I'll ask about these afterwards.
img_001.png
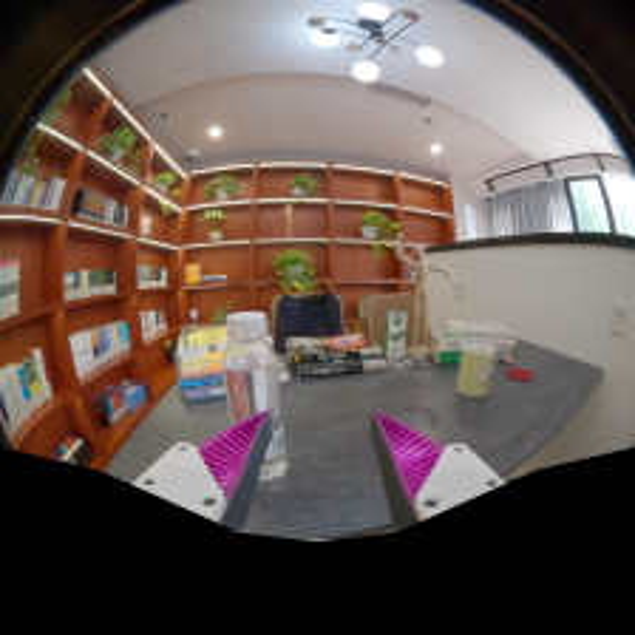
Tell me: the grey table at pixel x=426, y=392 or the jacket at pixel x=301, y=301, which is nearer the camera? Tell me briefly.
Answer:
The grey table, I think.
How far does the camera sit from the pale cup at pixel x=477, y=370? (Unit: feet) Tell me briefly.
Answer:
The pale cup at pixel x=477, y=370 sits about 1.3 feet away.
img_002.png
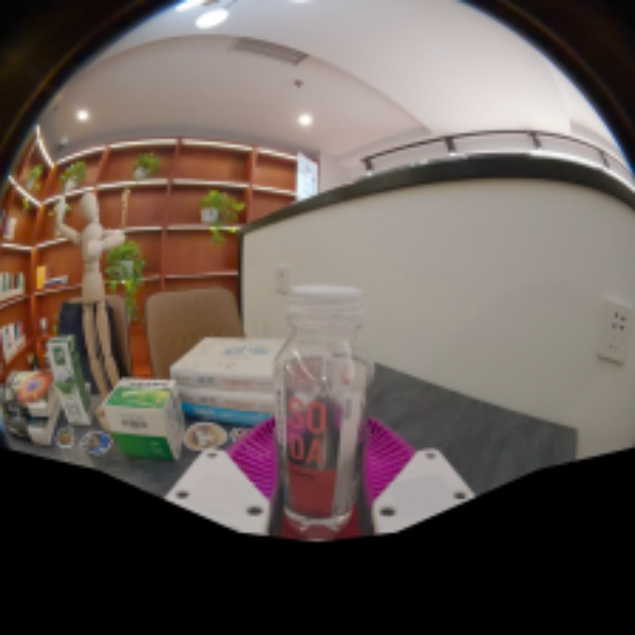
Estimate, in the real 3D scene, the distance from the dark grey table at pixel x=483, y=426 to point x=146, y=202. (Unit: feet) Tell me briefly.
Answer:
8.5 feet
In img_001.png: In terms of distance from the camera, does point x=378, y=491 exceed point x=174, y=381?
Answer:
no
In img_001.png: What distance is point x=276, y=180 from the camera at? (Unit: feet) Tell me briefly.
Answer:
Approximately 8.1 feet.
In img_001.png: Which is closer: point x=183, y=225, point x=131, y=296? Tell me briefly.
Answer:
Going with point x=131, y=296.
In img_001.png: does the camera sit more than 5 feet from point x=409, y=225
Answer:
yes
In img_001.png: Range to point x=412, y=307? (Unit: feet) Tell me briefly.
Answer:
4.4 feet from the camera.
